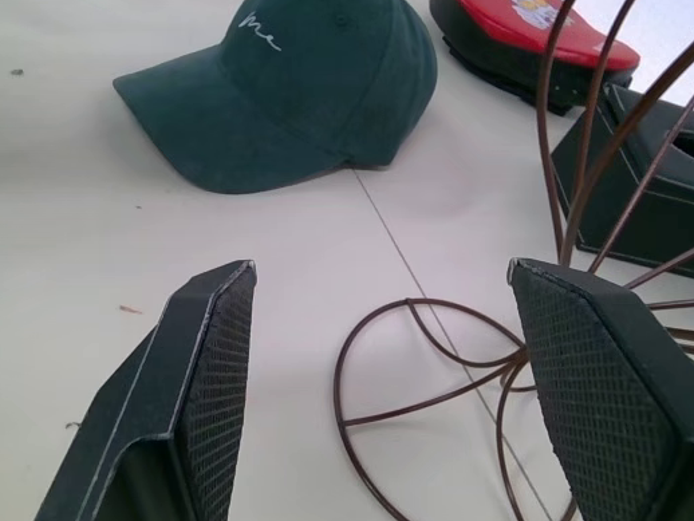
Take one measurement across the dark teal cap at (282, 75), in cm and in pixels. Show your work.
True size ≈ 13.5 cm
Edge pixels: (238, 11), (344, 164)
Size in pixels = √((344 − 238)² + (164 − 11)²) = 186 px
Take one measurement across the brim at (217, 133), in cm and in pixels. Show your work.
True size ≈ 7.2 cm
Edge pixels: (181, 175), (249, 98)
Size in pixels = √((249 − 181)² + (175 − 98)²) = 103 px
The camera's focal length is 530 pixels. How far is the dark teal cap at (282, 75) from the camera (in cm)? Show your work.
Distance = focal length × true size ÷ size in pixels = 530 × 13.5 ÷ 186 = 38.5 cm
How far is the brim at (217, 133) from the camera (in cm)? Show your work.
Distance = focal length × true size ÷ size in pixels = 530 × 7.2 ÷ 103 = 37.0 cm
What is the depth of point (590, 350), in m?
0.073
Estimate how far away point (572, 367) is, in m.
0.079
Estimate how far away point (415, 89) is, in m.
0.407
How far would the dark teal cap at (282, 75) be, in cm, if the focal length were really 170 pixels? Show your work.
Distance = focal length × true size ÷ size in pixels = 170 × 13.5 ÷ 186 = 12.3 cm
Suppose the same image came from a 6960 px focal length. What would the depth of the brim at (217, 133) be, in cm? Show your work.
Distance = focal length × true size ÷ size in pixels = 6960 × 7.2 ÷ 103 = 486.5 cm
